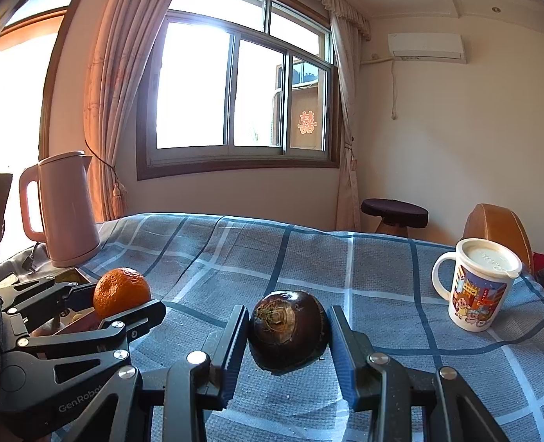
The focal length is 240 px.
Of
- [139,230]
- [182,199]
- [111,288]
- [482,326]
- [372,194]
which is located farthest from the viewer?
[372,194]

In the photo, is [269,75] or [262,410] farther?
[269,75]

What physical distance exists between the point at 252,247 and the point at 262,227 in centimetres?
4.3

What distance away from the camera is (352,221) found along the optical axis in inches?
90.74

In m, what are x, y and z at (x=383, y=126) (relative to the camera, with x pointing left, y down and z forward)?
(-1.118, -1.005, 2.139)

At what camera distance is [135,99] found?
3.140 ft

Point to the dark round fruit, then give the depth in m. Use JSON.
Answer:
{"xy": [288, 330], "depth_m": 0.099}

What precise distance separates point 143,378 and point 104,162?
1126 mm

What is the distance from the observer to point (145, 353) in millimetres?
186

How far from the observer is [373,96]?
7.009 ft

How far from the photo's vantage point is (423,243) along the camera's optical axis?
0.333 metres

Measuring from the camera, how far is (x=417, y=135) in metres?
1.906

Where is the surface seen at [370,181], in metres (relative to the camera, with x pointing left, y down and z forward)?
(-1.031, -0.434, 2.361)

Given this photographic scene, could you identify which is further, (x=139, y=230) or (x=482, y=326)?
(x=139, y=230)

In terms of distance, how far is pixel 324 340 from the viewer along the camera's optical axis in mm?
97

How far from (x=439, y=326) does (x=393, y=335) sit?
2.84 inches

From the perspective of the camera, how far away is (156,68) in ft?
3.248

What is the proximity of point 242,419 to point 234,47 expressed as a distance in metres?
1.797
